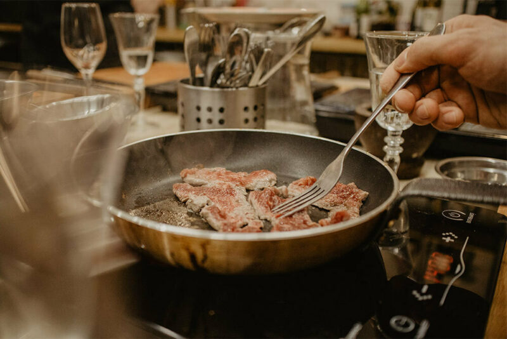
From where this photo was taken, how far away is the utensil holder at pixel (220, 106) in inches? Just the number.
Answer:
26
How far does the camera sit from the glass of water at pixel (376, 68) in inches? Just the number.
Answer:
23
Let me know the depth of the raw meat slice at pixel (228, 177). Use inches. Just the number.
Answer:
23
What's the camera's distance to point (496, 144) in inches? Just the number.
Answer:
26
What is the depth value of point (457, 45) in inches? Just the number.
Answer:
19
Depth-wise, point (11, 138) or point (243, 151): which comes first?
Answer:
point (11, 138)
